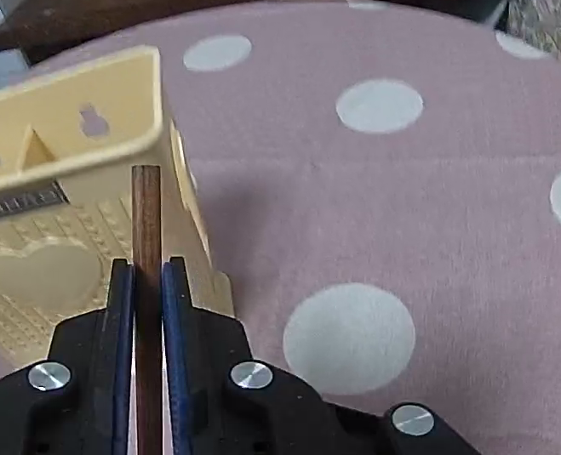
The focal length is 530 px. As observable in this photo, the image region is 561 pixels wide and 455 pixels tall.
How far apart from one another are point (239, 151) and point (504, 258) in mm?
210

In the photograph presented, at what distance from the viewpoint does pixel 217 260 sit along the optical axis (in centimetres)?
32.7

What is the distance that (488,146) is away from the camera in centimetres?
35.2

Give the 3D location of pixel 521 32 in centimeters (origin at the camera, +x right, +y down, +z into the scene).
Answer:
(32.9, -23.1, 60.2)

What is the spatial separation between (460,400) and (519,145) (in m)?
0.190

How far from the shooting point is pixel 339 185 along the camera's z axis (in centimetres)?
35.2

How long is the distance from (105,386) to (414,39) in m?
0.452

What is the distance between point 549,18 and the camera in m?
0.577

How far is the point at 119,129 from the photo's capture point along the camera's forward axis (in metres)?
0.230

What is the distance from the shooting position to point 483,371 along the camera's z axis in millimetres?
250

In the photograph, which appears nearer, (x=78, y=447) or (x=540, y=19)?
(x=78, y=447)

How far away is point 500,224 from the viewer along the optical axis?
307 mm

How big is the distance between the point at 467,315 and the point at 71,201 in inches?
8.30

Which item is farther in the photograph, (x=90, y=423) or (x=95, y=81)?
(x=95, y=81)

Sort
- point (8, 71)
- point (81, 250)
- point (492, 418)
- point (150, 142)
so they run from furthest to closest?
point (8, 71) → point (492, 418) → point (81, 250) → point (150, 142)

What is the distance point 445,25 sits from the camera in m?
0.462

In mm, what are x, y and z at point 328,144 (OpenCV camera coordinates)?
(36, -60, 382)

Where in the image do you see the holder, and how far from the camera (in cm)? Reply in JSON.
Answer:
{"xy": [26, 223], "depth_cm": 17.9}
